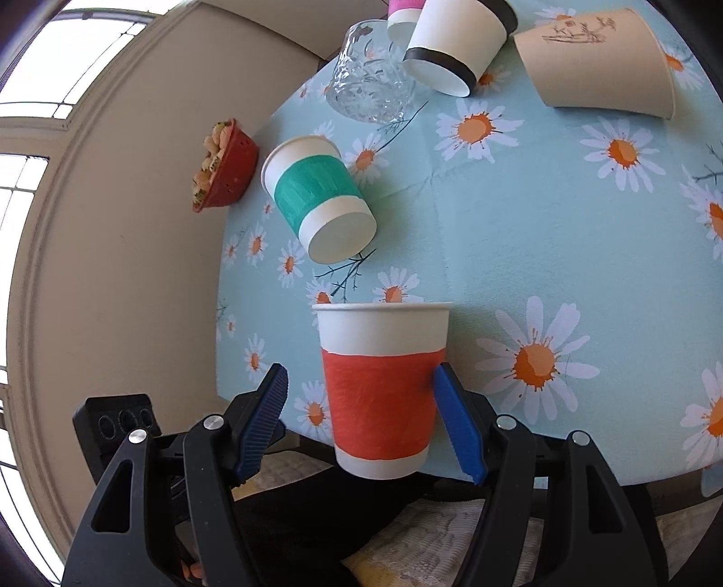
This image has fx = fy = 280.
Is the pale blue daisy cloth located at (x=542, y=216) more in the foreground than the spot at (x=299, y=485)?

yes

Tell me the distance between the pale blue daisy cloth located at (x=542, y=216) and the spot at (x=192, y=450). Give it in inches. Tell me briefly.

Approximately 7.2 inches.

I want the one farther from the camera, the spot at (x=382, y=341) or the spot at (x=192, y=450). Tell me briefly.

The spot at (x=382, y=341) is further away.

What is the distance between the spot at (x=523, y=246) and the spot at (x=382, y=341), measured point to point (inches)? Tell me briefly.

~3.7 inches

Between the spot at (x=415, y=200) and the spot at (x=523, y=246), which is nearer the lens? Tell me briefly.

That would be the spot at (x=523, y=246).

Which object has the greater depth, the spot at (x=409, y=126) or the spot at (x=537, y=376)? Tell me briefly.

I think the spot at (x=409, y=126).

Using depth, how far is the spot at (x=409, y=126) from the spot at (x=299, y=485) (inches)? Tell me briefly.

approx 17.9 inches

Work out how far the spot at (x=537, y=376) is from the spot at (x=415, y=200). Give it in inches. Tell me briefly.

Looks like 5.6 inches.

